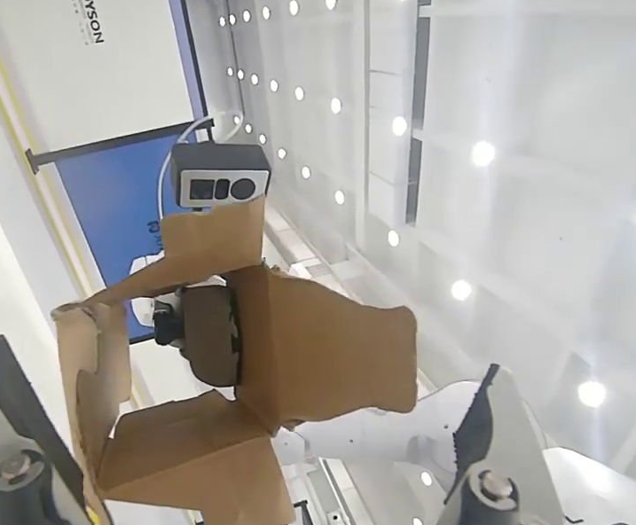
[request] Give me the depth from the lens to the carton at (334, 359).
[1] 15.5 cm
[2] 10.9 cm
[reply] 1
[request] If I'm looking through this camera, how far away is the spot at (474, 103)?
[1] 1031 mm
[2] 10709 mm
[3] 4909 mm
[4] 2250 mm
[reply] 3
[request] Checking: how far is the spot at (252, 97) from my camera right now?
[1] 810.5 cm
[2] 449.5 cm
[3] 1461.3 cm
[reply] 1
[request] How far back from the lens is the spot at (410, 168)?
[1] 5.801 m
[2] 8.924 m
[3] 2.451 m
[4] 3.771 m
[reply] 1
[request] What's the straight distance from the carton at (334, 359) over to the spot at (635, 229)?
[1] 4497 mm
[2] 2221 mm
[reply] 1
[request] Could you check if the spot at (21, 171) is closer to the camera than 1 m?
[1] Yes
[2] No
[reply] 2
